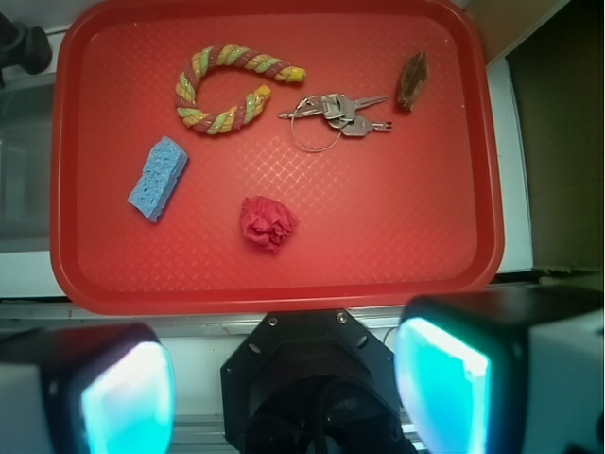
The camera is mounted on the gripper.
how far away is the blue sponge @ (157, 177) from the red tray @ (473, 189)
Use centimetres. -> It's about 29.8 centimetres.
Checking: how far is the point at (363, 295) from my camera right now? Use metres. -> It's roughly 0.276 metres from the lens.
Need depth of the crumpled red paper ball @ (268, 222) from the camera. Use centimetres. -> Looks like 25.0 centimetres.
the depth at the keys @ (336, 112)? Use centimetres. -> Roughly 28.9 centimetres from the viewpoint.
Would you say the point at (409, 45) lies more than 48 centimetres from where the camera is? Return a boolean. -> False
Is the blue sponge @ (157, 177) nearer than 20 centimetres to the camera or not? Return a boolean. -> False
